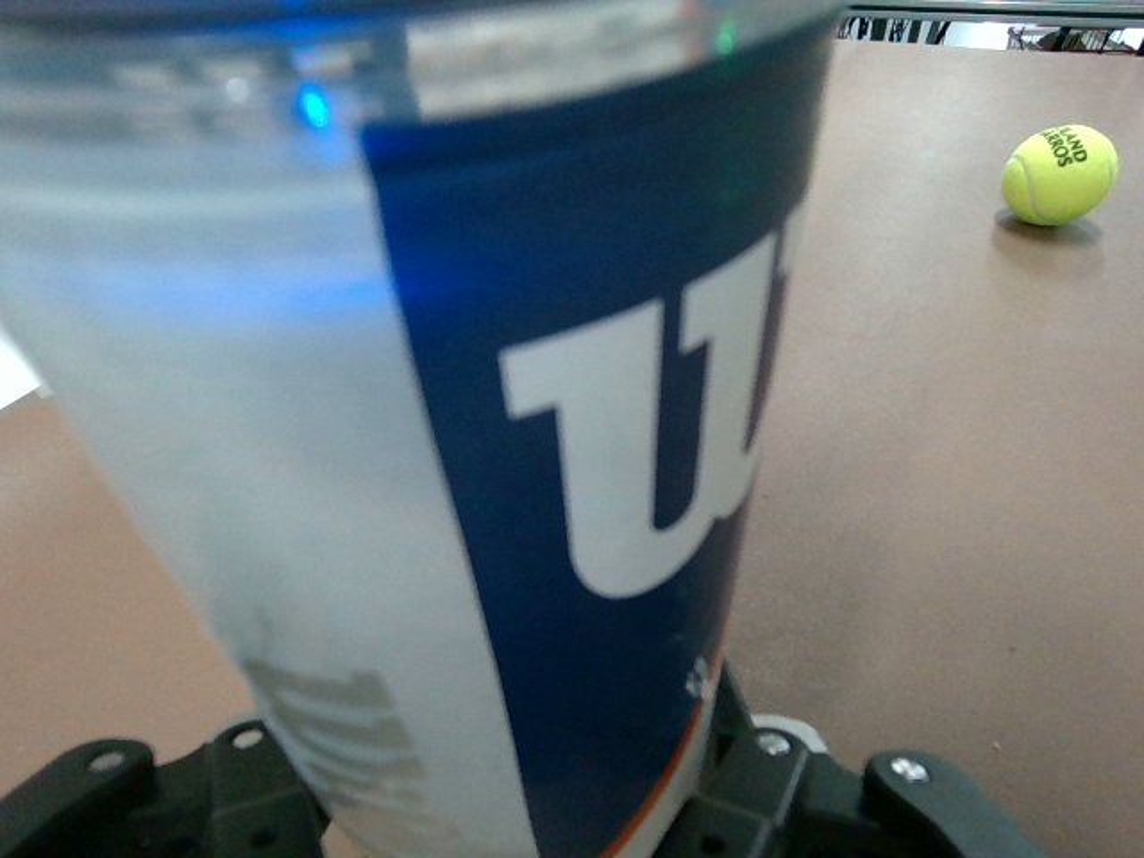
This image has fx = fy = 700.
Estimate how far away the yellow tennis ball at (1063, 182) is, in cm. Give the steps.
True size ≈ 6.7 cm
Edge pixels: (1041, 131), (1079, 219)
Size in the image = √((1079 − 1041)² + (219 − 131)²) = 96 px
Distance = focal length × true size ÷ size in the image = 700 × 6.7 ÷ 96 = 48.9 cm
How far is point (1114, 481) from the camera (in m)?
0.30
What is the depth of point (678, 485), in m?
0.08
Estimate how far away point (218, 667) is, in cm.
24.5
